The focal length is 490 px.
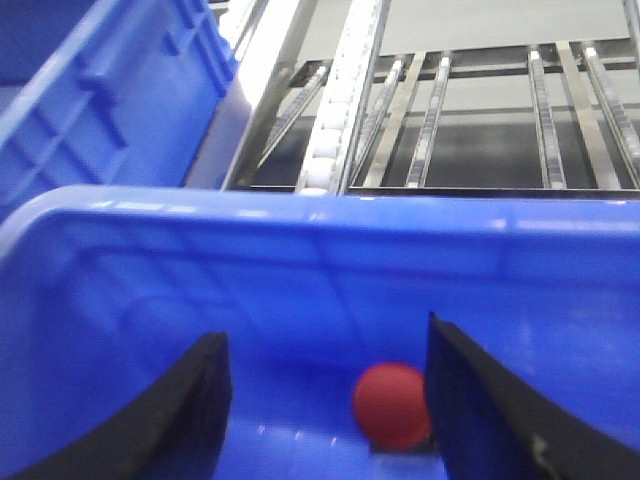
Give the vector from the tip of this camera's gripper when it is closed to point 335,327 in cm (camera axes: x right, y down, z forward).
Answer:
(0.7, 2.2, 15.0)

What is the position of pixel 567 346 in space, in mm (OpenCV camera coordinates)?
(116, 54, 230)

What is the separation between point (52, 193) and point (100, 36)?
158 millimetres

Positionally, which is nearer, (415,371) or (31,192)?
(415,371)

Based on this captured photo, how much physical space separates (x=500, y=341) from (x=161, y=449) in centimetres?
20.2

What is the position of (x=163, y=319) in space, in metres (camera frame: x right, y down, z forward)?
(-0.094, 0.056, 0.305)

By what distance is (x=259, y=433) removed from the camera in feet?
1.00

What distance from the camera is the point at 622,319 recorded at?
20.1 centimetres

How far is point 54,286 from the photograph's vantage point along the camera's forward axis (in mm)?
237

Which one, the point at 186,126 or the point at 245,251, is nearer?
the point at 245,251

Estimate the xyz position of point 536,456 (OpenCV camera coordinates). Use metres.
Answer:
(0.028, 0.030, 0.064)

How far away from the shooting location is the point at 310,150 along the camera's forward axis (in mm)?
447

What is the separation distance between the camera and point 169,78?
416mm

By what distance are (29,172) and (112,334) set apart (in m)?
0.11

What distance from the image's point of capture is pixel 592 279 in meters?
0.18

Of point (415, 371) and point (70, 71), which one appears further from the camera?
point (70, 71)

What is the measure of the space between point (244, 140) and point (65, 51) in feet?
0.56

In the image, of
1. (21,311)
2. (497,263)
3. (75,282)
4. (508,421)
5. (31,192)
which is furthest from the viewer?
(31,192)

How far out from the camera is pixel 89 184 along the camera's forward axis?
0.34 m

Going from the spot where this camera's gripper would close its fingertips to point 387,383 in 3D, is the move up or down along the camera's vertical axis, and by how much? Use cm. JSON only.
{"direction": "down", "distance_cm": 3.9}

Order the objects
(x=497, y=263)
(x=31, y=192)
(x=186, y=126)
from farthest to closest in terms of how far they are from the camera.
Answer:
(x=186, y=126)
(x=31, y=192)
(x=497, y=263)

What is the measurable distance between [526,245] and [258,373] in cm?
20.9

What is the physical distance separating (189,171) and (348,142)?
0.14m

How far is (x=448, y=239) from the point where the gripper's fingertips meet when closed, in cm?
8.3

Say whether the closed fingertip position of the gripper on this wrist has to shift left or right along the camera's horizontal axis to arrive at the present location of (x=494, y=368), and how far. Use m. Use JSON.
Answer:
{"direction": "right", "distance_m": 0.029}

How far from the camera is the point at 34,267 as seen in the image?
227 mm

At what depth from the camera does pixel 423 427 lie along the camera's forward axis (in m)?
0.22
